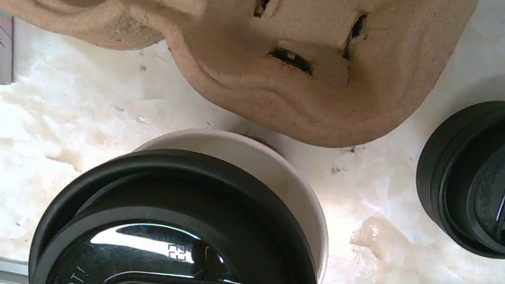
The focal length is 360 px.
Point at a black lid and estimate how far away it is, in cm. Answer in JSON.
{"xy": [485, 177], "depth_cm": 18.1}
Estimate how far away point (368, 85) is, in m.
0.148
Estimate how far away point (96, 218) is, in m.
0.088
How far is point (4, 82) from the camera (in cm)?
22.0
